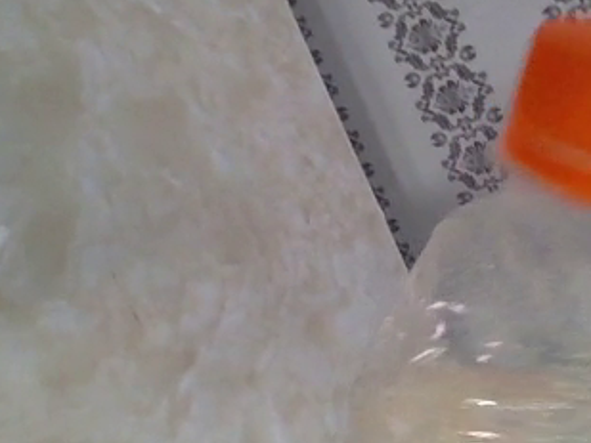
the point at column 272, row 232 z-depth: 50 cm.
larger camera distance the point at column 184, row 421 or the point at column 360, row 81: The point at column 360, row 81.
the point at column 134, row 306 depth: 38 cm.
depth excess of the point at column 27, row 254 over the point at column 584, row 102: 25 cm.
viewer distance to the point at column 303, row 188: 55 cm.
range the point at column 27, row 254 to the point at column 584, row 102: 30 cm.
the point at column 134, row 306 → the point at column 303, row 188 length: 20 cm.
